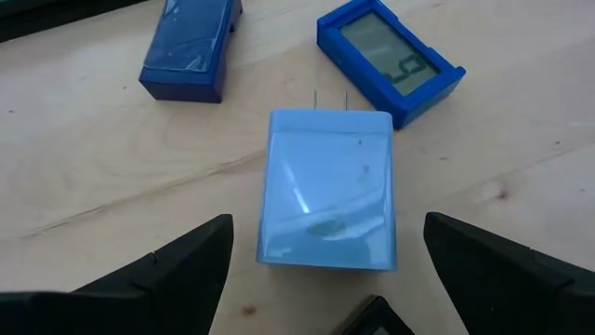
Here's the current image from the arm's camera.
Depth aside, aligning with the light blue plug block needs a move of 0.0 centimeters left and 1.3 centimeters up.
